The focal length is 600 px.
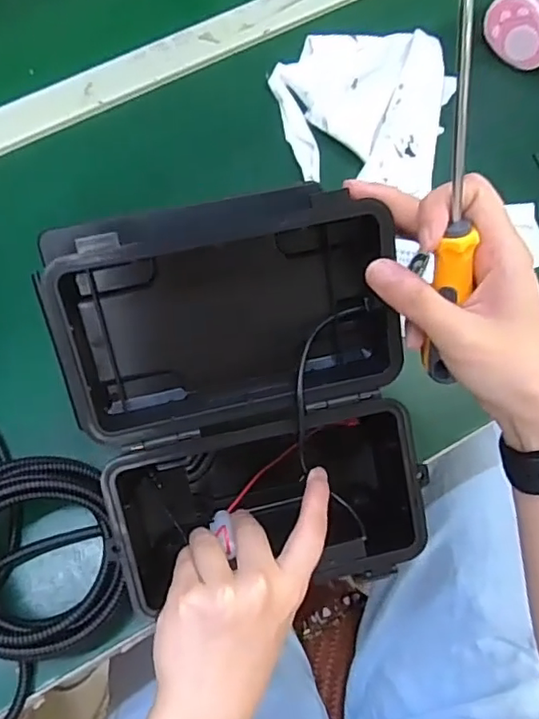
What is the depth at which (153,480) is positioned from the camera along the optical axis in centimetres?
38.2

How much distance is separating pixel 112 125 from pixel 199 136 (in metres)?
0.076

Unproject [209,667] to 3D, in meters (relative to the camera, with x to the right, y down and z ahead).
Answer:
(-0.030, 0.157, 0.289)

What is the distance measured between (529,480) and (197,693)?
20.7 cm

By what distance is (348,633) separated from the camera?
1.980 feet

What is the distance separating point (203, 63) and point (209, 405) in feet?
1.206

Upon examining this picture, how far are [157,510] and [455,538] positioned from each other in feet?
0.980

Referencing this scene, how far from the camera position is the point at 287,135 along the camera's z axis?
20.86 inches

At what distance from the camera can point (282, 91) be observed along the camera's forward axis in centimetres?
54.5

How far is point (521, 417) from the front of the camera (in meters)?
0.308

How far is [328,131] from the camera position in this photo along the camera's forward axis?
53.0 cm

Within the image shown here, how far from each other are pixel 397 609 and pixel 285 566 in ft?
0.927

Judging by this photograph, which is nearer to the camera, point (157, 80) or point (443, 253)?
point (443, 253)

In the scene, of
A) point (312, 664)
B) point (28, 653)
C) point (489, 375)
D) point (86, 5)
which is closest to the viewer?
point (489, 375)

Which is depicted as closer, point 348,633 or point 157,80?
point 157,80

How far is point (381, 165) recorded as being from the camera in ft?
1.699

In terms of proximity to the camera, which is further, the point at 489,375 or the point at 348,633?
the point at 348,633

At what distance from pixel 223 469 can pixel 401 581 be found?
229 millimetres

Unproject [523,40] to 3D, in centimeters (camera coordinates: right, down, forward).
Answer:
(21.8, -27.2, 54.9)

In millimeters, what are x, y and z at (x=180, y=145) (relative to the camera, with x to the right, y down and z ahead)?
(-77, -181, 531)

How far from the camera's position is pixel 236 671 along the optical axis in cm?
29.5

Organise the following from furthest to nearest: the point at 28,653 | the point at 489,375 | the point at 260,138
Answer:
the point at 260,138
the point at 28,653
the point at 489,375

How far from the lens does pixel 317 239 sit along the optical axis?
332 millimetres
